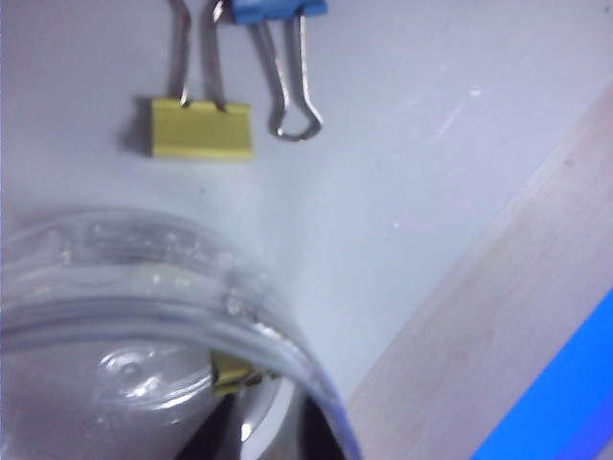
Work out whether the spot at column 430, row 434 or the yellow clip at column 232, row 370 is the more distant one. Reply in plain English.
The spot at column 430, row 434, it's more distant.
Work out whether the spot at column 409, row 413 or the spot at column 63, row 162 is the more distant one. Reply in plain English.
The spot at column 409, row 413, it's more distant.
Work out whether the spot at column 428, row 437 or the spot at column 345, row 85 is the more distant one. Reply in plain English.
The spot at column 428, row 437, it's more distant.
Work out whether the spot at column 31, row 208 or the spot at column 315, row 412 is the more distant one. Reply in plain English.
The spot at column 31, row 208, it's more distant.
